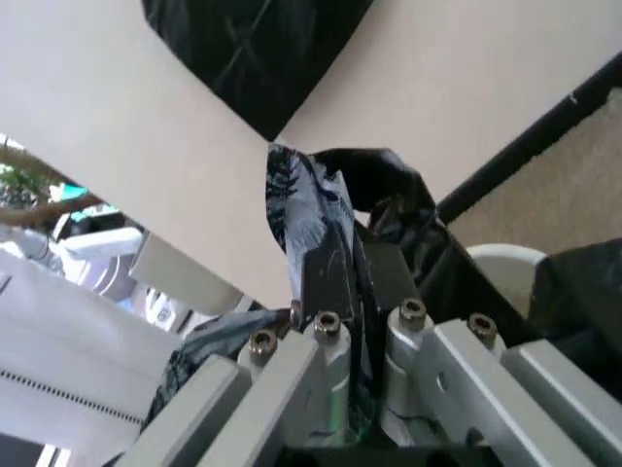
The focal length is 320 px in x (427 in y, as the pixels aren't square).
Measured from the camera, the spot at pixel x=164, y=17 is 47.2 centimeters away.
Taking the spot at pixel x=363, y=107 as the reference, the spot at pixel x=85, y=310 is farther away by 55.1 centimeters.
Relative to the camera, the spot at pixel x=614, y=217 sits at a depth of 47.2 centimeters.
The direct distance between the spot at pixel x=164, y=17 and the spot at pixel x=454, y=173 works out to 57.1 centimeters.
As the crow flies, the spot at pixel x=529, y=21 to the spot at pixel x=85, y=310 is 139.9 centimeters.
